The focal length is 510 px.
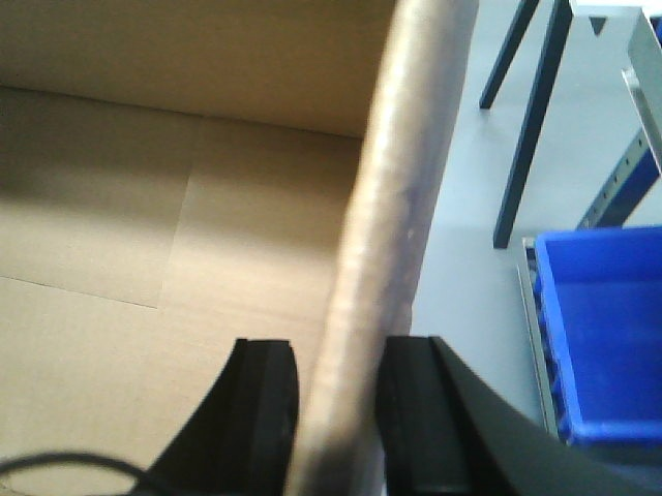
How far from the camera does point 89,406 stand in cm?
32.4

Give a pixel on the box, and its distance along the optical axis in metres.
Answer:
(398,197), 0.104 metres

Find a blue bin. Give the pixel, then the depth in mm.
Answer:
(606, 332), 986 mm

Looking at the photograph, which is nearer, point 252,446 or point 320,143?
point 252,446

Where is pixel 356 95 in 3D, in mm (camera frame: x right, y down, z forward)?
(14, -73, 273)

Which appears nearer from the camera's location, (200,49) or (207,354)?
(200,49)

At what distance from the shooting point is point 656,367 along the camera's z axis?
0.912m

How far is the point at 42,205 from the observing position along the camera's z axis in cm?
36.0

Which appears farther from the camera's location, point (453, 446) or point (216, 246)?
point (216, 246)

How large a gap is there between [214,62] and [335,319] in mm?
199

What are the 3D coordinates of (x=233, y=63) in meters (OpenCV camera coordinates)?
(-0.048, -0.084, 0.255)

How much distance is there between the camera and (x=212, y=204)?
0.337m

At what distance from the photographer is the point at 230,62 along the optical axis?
10.01 inches

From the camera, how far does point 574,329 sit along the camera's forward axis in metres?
1.004

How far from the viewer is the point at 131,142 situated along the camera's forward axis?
358 mm

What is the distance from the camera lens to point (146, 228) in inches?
13.35

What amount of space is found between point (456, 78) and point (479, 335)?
0.940m

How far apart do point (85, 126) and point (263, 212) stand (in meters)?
0.152

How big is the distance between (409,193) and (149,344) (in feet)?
0.890
